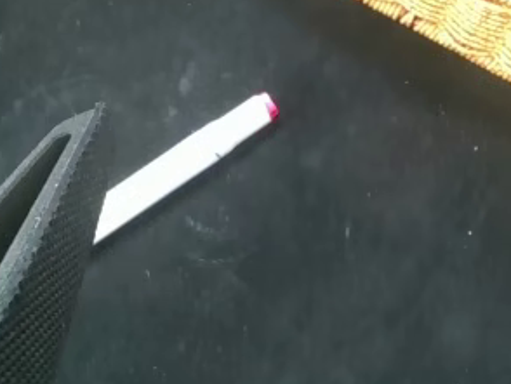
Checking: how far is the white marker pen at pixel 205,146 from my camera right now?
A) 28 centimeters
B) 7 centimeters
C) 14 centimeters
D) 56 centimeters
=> A) 28 centimeters
